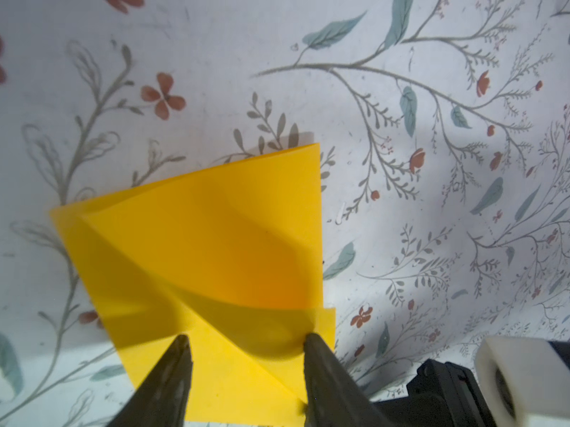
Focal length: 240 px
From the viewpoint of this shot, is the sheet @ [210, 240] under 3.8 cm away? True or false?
false
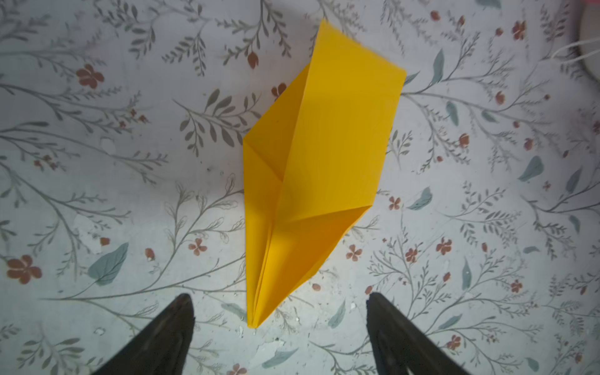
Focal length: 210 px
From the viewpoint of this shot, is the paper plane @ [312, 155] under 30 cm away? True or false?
true
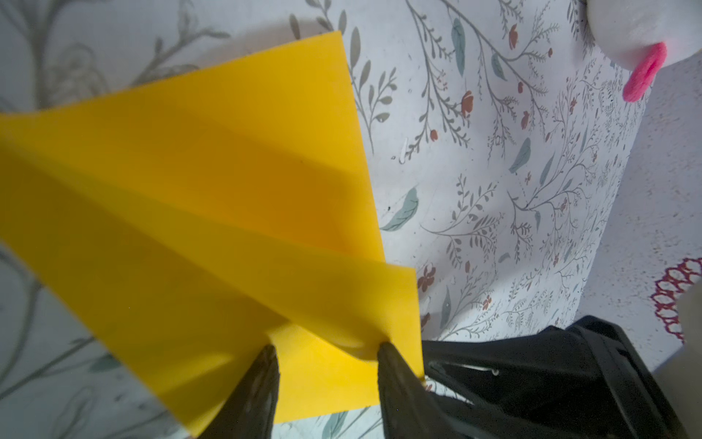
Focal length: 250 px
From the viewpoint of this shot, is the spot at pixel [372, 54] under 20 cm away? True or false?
true
